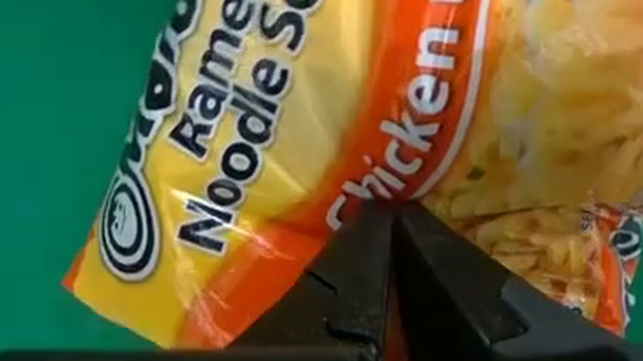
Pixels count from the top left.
Taking 190 mm as the threshold, is the surface at (561, 102) beyond it from the camera? Write 1 for yes and 0 for no.
0
Estimate the distance between the camera and the surface at (335, 7).
96 mm
What's the camera depth reading for the surface at (164, 152)?
107 mm
